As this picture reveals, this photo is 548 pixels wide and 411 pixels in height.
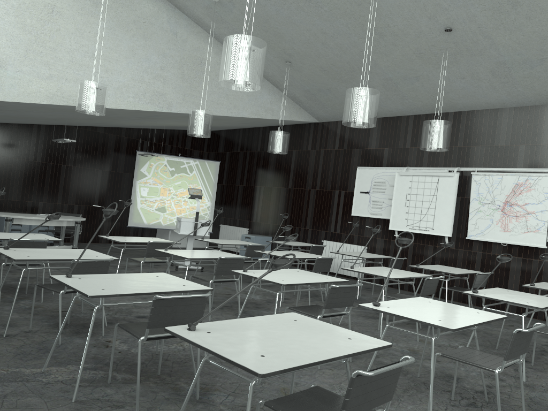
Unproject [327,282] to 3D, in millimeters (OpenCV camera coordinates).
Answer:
(486, 695, 4292)

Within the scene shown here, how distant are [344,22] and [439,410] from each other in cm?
545

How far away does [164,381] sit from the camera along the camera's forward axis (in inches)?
130

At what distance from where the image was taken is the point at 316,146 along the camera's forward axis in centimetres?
1050

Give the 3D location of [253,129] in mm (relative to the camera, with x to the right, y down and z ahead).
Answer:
(-510, -1938, 12062)

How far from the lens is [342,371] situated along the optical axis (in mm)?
3890

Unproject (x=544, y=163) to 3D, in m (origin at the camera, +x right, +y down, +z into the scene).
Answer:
(4.09, -0.64, 7.18)

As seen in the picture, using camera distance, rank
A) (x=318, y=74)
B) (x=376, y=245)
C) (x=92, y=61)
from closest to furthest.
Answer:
1. (x=92, y=61)
2. (x=318, y=74)
3. (x=376, y=245)

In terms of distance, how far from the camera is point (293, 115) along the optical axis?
9923 mm

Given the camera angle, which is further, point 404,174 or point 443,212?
point 404,174

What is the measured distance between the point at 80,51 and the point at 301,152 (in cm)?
532

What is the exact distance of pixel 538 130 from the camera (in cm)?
729

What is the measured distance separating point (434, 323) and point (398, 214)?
5.80 meters

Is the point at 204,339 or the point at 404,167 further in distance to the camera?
the point at 404,167

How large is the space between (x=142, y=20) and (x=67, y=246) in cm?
399

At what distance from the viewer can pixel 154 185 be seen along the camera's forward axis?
37.1ft

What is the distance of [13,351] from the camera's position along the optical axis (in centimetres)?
359

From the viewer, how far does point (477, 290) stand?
4515 mm

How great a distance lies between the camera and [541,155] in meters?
7.22

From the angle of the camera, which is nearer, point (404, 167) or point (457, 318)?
point (457, 318)

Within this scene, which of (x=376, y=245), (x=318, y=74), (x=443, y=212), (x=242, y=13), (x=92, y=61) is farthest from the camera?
(x=376, y=245)

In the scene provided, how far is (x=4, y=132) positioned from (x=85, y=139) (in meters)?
1.69

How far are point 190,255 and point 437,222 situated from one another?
4631mm
